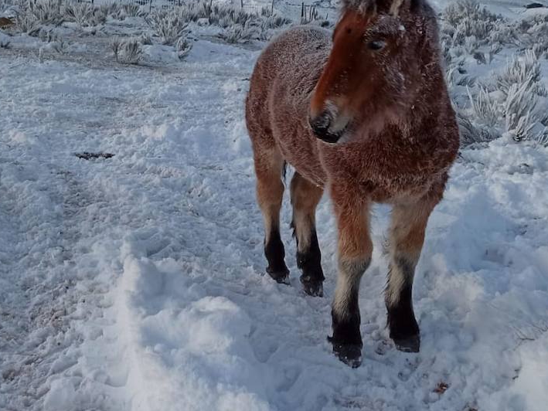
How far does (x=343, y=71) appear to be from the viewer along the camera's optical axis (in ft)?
7.71

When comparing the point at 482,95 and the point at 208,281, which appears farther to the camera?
the point at 482,95

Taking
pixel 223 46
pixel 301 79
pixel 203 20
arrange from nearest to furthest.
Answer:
1. pixel 301 79
2. pixel 223 46
3. pixel 203 20

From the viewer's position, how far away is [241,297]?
338cm

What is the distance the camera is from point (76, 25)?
1504cm

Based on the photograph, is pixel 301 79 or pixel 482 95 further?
pixel 482 95

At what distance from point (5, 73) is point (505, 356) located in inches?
346

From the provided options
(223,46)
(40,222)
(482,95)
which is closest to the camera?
(40,222)

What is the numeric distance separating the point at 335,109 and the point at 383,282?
168cm

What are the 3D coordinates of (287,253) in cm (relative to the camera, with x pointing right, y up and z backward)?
(9, -35, -421)

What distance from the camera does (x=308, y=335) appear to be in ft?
10.2

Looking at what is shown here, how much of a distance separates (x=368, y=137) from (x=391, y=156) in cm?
15

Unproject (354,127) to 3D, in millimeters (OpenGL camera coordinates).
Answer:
(336, 336, -2385)

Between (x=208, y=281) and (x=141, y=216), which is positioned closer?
(x=208, y=281)

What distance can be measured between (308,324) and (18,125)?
15.0 feet

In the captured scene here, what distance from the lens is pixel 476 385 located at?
2742 mm

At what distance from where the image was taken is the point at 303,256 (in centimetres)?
374

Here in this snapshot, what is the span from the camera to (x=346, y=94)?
7.63ft

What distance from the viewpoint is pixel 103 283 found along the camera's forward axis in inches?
128

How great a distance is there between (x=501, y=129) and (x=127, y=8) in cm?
1854

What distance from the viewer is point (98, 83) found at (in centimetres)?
891

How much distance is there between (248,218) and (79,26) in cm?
1263

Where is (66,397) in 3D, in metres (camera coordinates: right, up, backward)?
(-0.89, -0.82, -2.32)
